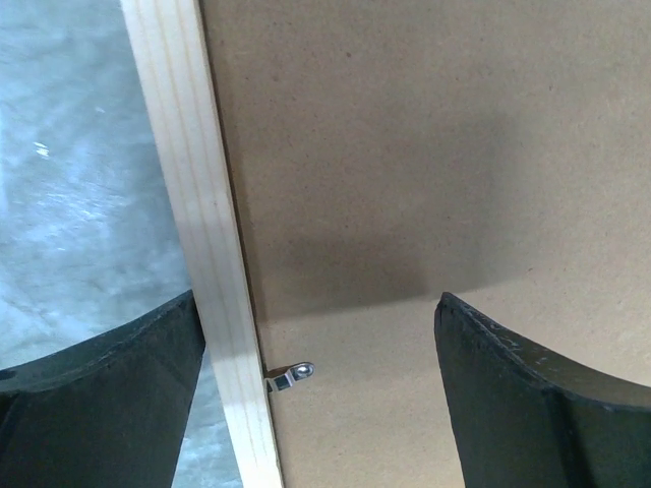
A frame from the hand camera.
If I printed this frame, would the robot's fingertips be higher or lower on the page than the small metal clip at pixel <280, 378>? higher
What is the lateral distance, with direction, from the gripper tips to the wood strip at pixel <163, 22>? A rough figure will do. 4 cm left
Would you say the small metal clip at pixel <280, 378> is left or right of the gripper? left
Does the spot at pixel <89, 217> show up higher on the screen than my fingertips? yes
